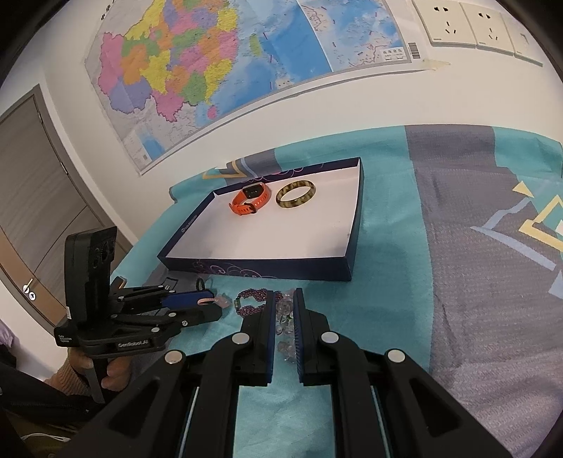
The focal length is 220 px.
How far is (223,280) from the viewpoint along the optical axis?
0.824 ft

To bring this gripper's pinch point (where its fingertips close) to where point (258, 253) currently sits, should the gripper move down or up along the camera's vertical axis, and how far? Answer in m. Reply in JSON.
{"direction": "up", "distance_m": 0.024}

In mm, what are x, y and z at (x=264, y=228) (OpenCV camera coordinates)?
(-24, -20, 292)

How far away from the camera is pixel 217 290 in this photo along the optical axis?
9.57 inches

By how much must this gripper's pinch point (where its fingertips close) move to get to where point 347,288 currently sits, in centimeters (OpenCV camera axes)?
(5.4, 0.1, 4.7)

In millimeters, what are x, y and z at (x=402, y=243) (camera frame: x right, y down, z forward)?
(113, 0, 183)

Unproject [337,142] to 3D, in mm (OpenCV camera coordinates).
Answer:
(96, -177, 342)

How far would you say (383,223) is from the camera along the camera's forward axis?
0.697ft

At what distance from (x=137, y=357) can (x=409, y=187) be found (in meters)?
0.410

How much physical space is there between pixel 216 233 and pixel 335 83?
32.2 cm

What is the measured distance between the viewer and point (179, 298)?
20.9cm

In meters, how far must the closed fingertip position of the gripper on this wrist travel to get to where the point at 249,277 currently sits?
0.111

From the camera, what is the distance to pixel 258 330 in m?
0.085

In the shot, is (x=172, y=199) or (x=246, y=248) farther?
(x=172, y=199)

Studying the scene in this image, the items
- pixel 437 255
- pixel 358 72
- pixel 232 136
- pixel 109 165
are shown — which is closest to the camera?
pixel 437 255

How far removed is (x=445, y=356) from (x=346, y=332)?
0.257 ft

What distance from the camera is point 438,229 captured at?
0.170 meters

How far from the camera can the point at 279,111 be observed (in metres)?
0.355

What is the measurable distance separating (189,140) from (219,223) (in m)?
0.299

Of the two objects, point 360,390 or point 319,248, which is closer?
point 360,390

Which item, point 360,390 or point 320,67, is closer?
point 360,390

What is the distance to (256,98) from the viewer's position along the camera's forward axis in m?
0.348

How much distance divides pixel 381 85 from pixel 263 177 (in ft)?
0.848

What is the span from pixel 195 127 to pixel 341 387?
56.5cm

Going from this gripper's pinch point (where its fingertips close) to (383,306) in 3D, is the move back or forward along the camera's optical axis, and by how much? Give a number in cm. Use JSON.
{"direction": "forward", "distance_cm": 2.0}

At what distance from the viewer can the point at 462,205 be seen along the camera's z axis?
17.2 cm

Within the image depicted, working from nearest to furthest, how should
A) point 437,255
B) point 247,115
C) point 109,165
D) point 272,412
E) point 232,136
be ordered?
1. point 272,412
2. point 437,255
3. point 247,115
4. point 232,136
5. point 109,165
